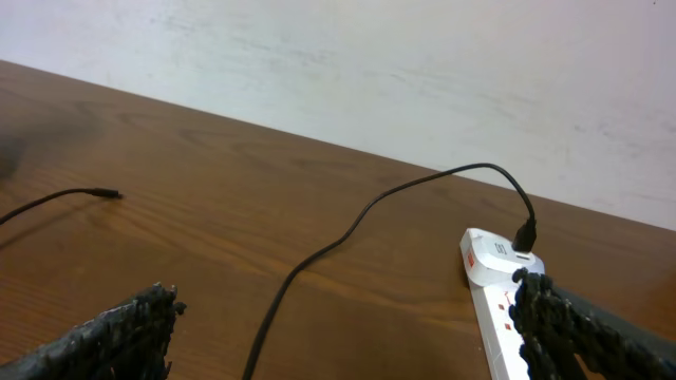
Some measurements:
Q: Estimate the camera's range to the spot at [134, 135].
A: 512 millimeters
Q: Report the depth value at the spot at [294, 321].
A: 287 millimeters
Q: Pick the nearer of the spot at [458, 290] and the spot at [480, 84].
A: The spot at [458, 290]
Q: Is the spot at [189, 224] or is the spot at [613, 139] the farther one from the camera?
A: The spot at [613, 139]
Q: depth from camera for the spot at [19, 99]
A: 542 millimeters
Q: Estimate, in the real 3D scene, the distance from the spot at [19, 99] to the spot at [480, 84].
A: 730 millimeters
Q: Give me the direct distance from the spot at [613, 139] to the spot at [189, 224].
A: 628 millimeters
